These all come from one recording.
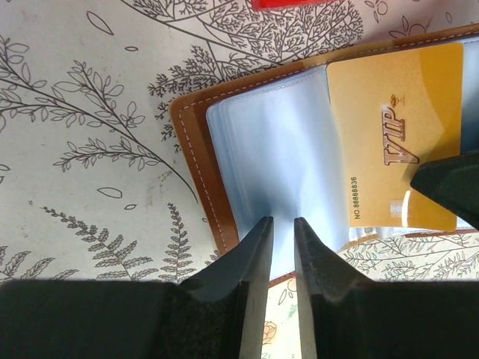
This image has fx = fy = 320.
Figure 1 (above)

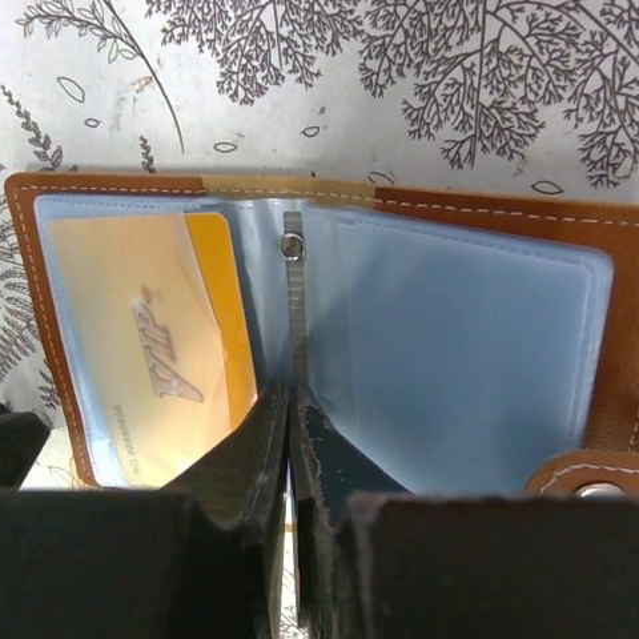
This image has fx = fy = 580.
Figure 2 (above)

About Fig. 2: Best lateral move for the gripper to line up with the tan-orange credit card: left.
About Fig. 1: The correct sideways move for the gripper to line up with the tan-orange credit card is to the right.
